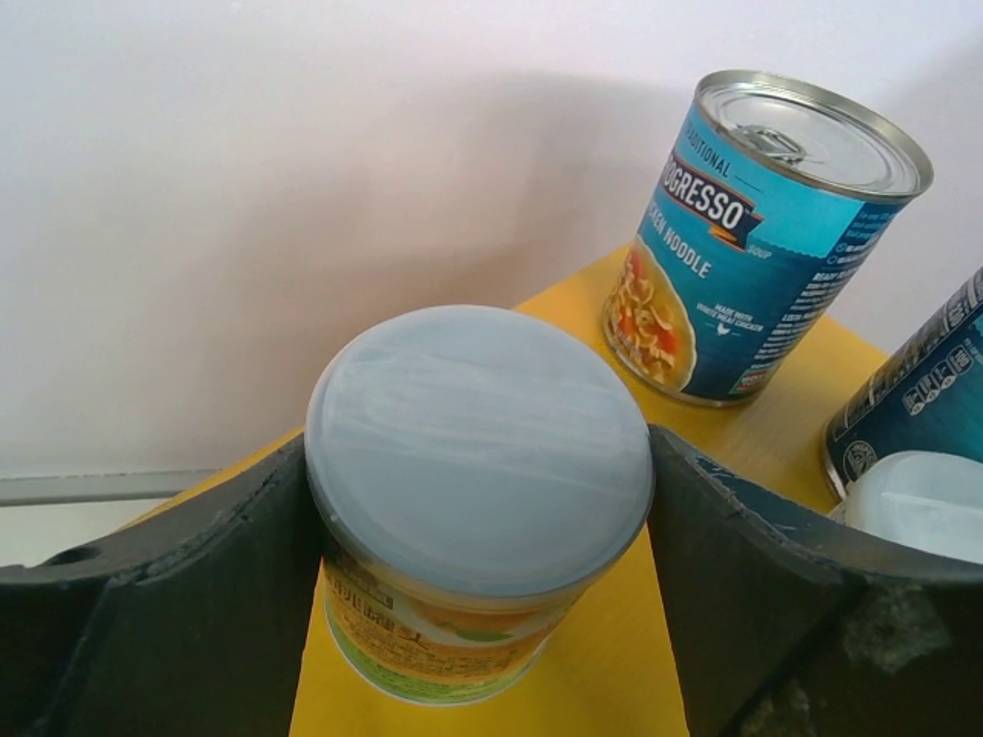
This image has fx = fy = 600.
Prompt: Suppose you tipped the photo onto its side so its top edge faced right. Which of the small pale-lidded can at (483,476) or the Progresso can at (784,183) would sit nearer the right edge?
Response: the Progresso can

Prompt: If I put my fingers on the left side of the Progresso can at (784,183), from the camera's view, are they between the Progresso can at (784,183) and the small pale-lidded can at (483,476)?
Response: yes

Prompt: Assuming identical actual sizes, which would cover more pixels: the small pale-lidded can at (483,476) or the Progresso can at (784,183)?
Response: the small pale-lidded can

Prompt: If the camera may only move in a straight line, which of the small pale-lidded can at (483,476) or the Progresso can at (784,183) is the longer trip to bump?
Response: the Progresso can

Prompt: When the Progresso can at (784,183) and the small pale-lidded can at (483,476) are slid together sideways, which edge of the small pale-lidded can at (483,476) makes contact, left or right?
Response: right

